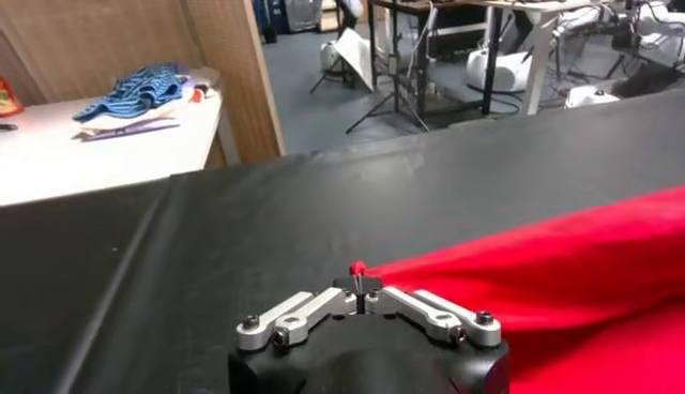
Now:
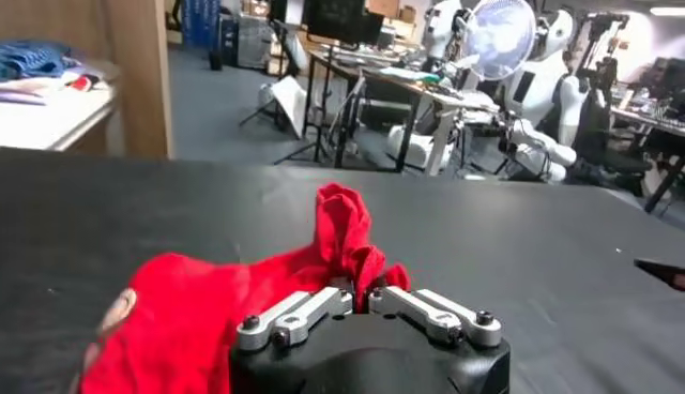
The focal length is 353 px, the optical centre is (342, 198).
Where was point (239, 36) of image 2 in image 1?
[285, 1]
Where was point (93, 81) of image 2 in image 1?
[204, 91]
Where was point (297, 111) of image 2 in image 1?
[363, 64]
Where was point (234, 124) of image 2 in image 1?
[306, 93]
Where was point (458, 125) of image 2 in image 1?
[556, 33]
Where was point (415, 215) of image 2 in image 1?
[585, 159]
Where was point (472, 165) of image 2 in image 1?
[571, 74]
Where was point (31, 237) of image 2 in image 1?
[243, 256]
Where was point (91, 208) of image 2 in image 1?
[273, 219]
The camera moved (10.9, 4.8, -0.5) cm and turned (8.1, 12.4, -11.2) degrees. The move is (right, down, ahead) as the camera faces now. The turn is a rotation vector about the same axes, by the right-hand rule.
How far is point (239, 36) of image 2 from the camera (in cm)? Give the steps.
Match in image 1: (285, 1)
Lens distortion: small
Corrected for the turn = (285, 1) rotated by (-8.1, -12.4, 11.2) degrees = (245, 40)
Parallax in x = 245 − 239 = 6 px, too small to triangulate
Depth by eye ≈ 556.6 cm
